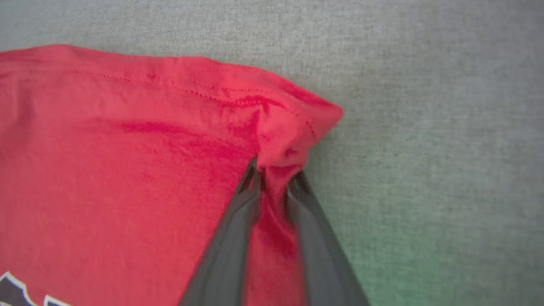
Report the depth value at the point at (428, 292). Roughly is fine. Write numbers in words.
eight centimetres
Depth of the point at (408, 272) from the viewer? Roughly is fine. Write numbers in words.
eight centimetres
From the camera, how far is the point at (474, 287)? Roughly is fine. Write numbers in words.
eight centimetres
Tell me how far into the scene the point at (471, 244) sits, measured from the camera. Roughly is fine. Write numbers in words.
eight centimetres
